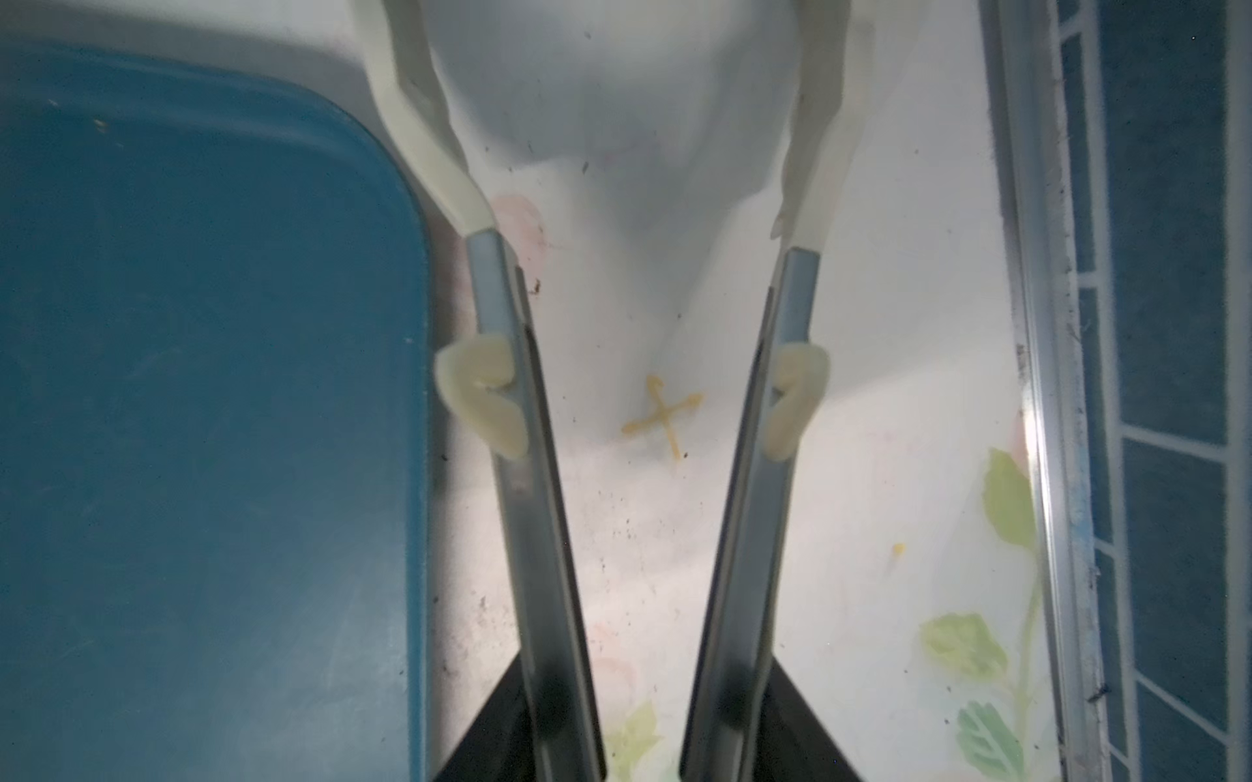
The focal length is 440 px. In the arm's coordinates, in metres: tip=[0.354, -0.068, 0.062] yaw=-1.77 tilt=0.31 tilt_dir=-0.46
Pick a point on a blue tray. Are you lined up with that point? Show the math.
Blue tray: pixel (215, 272)
Going straight down, the gripper lands at: (619, 548)
Gap right in the image ≈ -0.102 m
Gap up in the image ≈ 0.079 m
Image right, in the arm's axes = (cos(yaw), sin(yaw)) = (cos(-1.77), sin(-1.77)) = (-0.198, -0.980)
Image up, in the arm's axes = (-sin(yaw), cos(yaw)) = (0.980, -0.198)
Move = gap right * image right + gap up * image up = -0.102 * (-0.198, -0.980) + 0.079 * (0.980, -0.198) = (0.098, 0.084) m
New position = tip + move = (0.354, -0.068) + (0.098, 0.084) = (0.452, 0.016) m
Distance to move = sqrt(0.098^2 + 0.084^2) = 0.129 m
Lined up (within 0.02 m)? 0.129 >= 0.02, so no
